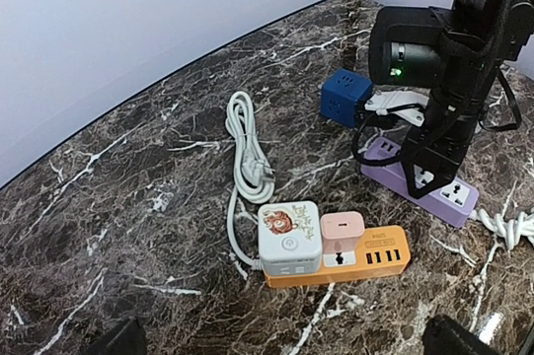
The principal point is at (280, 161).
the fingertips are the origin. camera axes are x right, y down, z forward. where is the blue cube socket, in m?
[0.088, -0.158, 0.376]
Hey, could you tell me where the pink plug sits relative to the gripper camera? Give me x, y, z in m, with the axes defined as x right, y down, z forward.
[0.059, 0.064, 0.318]
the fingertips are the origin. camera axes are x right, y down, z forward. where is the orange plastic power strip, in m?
[0.106, 0.042, 0.251]
